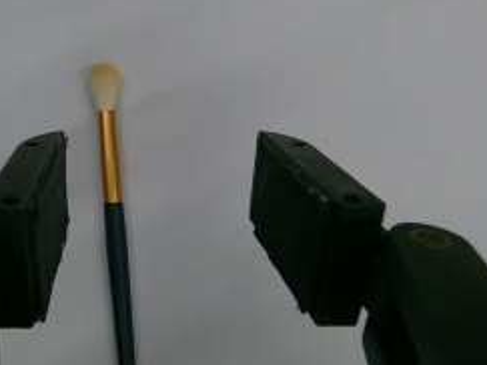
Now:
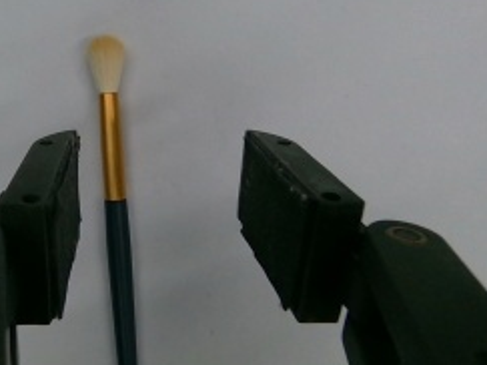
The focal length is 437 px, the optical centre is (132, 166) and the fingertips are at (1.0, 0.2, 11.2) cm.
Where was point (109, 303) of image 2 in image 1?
[107, 298]
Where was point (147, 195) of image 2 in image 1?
[143, 197]
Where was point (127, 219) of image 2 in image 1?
[123, 220]
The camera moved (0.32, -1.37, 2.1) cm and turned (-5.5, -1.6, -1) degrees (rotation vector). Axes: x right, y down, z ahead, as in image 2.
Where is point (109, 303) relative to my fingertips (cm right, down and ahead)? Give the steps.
Same point in image 1: (107, 298)
Lens distortion: small
Without the rotation = (107, 298) rotated by (5.5, 1.6, 1) degrees = (118, 253)
Shift in y = 253 - 303 = -50 px
Pixels from centre = 253 - 166 = 87 px
Depth = (focal length * move down - pixels from centre * move ahead) / shift = (437 * (-1.37) - 87 * 2.1) / (-50) = (-598.69 - 182.7) / (-50) = -781.39 / (-50) = 15.6 cm
Right of the camera = (x - centre x) * depth / focal length = (109 - 132) * 15.6 / 437 = -0.8 cm
Down from the camera = (y - centre y) * depth / focal length = (303 - 166) * 15.6 / 437 = 4.9 cm
Offset = (right, down, depth) - fingertips = (-0.8, 4.9, 15.6) - (1.0, 0.2, 11.2) = (-1.8, 4.7, 4.4) cm
Is that point where the fingertips would close? no
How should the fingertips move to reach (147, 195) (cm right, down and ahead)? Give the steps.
Same point in image 1: (143, 197)
Lens distortion: small
Without the rotation = (143, 197) rotated by (5.5, 1.6, 1) degrees = (155, 155)
Shift in y = 155 - 195 = -40 px
Pixels from centre = 155 - 166 = -11 px
Depth = (focal length * move down - pixels from centre * move ahead) / shift = (437 * (-1.37) - (-11) * 2.1) / (-40) = (-598.69 - (-23.1)) / (-40) = -575.59 / (-40) = 14.4 cm
Right of the camera = (x - centre x) * depth / focal length = (147 - 132) * 14.4 / 437 = 0.5 cm
Down from the camera = (y - centre y) * depth / focal length = (195 - 166) * 14.4 / 437 = 1.0 cm
Offset = (right, down, depth) - fingertips = (0.5, 1.0, 14.4) - (1.0, 0.2, 11.2) = (-0.5, 0.8, 3.2) cm
Is that point where the fingertips would close? no
